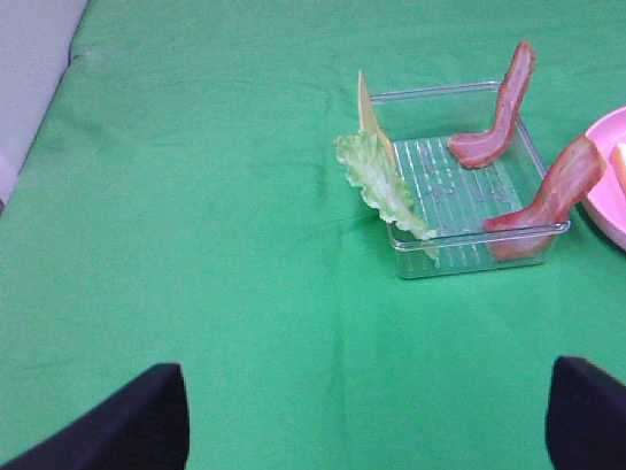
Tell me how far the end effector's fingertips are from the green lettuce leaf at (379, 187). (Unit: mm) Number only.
316
